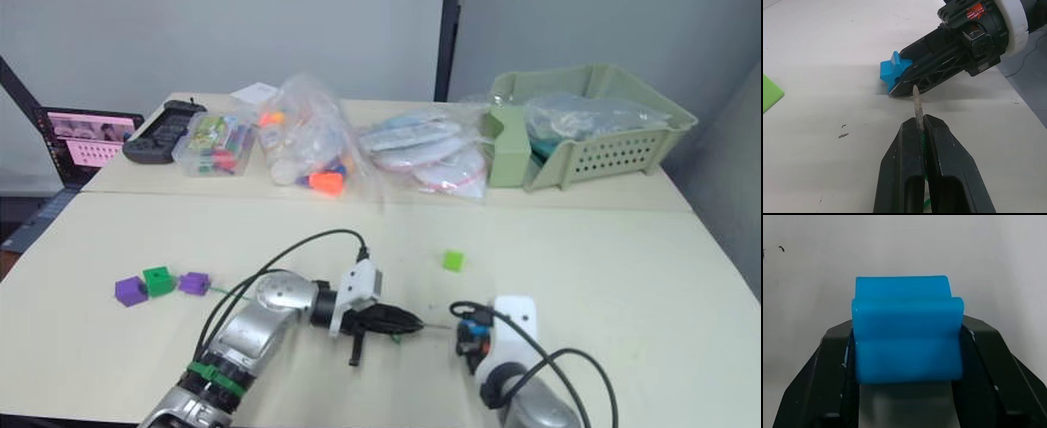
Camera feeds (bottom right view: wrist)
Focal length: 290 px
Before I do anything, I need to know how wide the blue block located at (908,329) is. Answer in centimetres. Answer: 2.9
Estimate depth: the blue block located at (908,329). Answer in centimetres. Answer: 7.8
